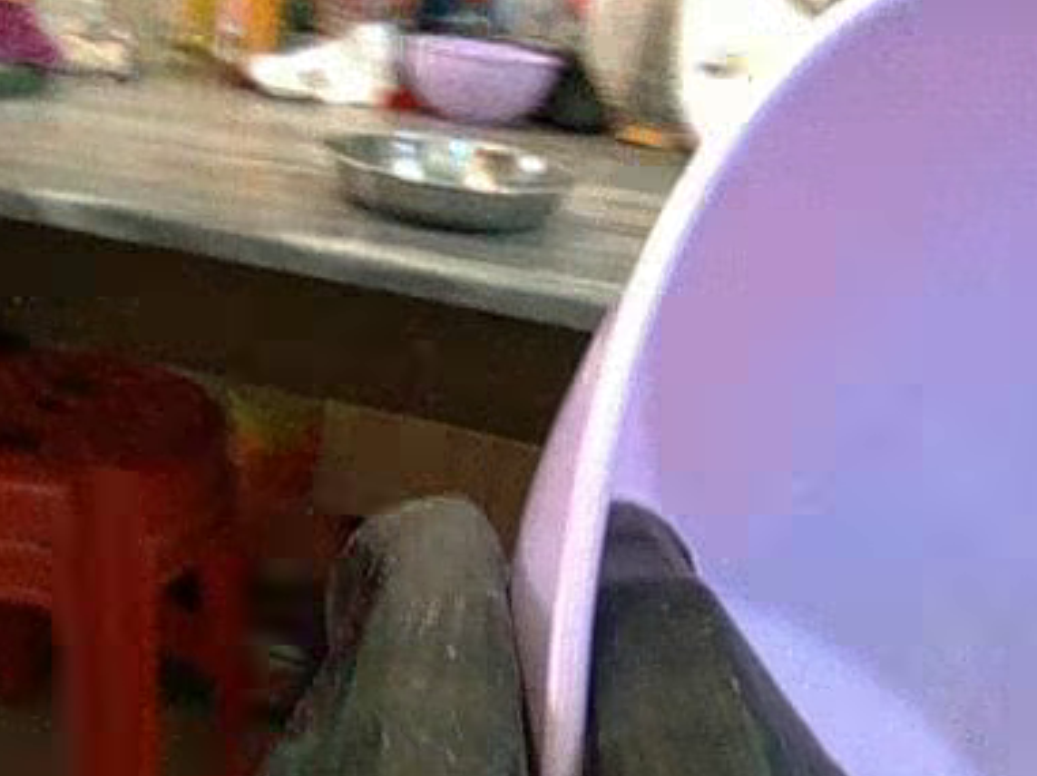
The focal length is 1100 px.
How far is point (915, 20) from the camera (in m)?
0.085
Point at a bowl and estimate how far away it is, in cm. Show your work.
Position in the image: (474, 80)
Endpoints: (408, 72), (552, 90)
Size in the image = sqrt((552 - 408)^2 + (90 - 72)^2) = 145 px
Actual size: about 13.5 cm
Depth = focal length * actual size / size in the image = 1100 * 13.5 / 145 = 102.4 cm
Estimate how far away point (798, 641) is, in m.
0.127
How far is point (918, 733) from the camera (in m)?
0.133
